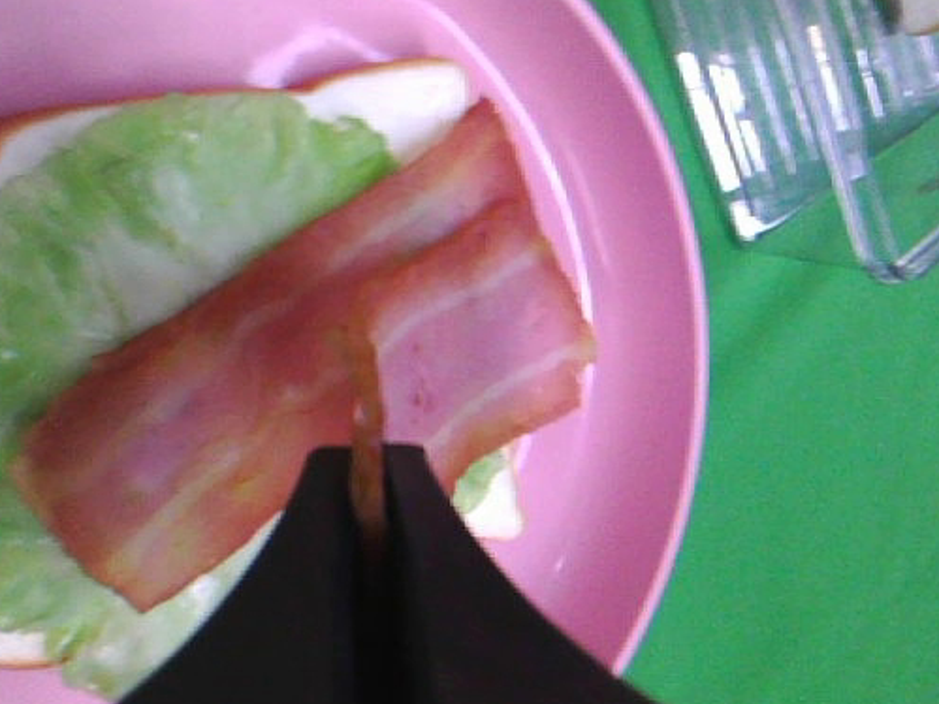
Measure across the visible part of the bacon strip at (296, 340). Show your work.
Physical size: about 11.8 cm
Opposite edges: (62, 543), (512, 155)
Apparent size = sqrt((512 - 62)^2 + (543 - 155)^2) = 594 px
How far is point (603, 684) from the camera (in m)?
0.07
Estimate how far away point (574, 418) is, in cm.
23.3
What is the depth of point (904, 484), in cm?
31.2
